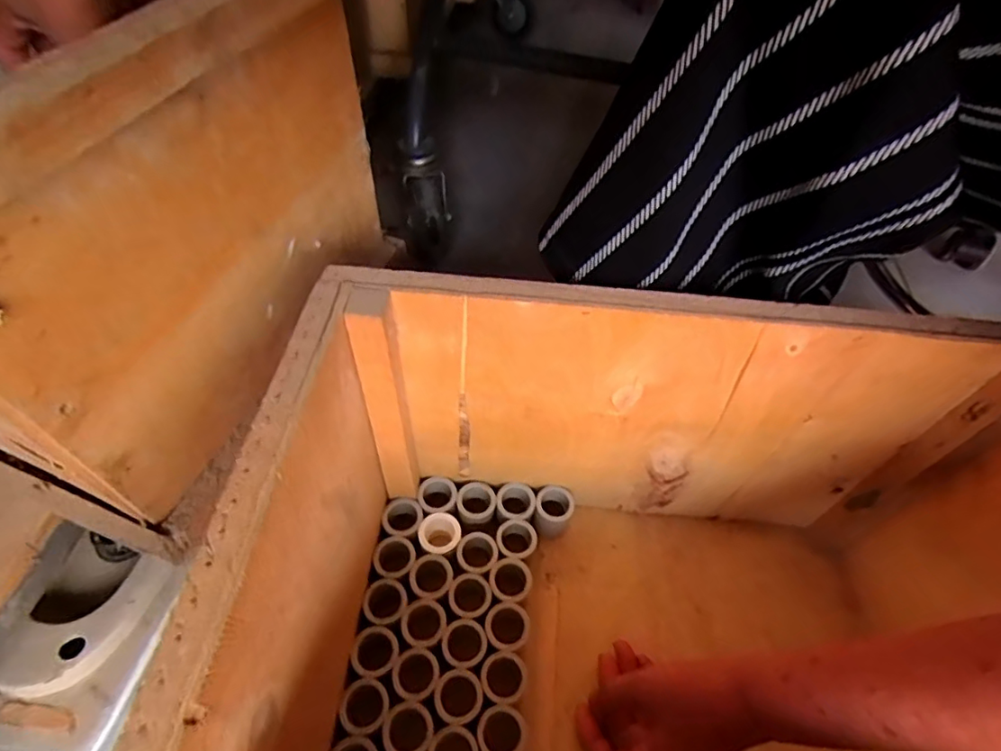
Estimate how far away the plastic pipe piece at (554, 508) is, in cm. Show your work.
Opposite edges: (552, 484), (552, 538)
Actual size ~ 4.5 cm
Size in pixels = 538 - 484 = 54 px
Focal length ~ 540 px
Depth = focal length * actual size / size in pixels = 540 * 4.5 / 54 = 45.0 cm
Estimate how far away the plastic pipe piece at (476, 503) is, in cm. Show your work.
Opposite edges: (475, 481), (475, 525)
Actual size ~ 3.6 cm
Size in pixels = 525 - 481 = 44 px
Depth = focal length * actual size / size in pixels = 540 * 3.6 / 44 = 44.2 cm
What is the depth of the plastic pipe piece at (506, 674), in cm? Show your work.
Opposite edges: (503, 652), (503, 703)
Actual size ~ 3.5 cm
Size in pixels = 703 - 652 = 51 px
Depth = focal length * actual size / size in pixels = 540 * 3.5 / 51 = 37.1 cm
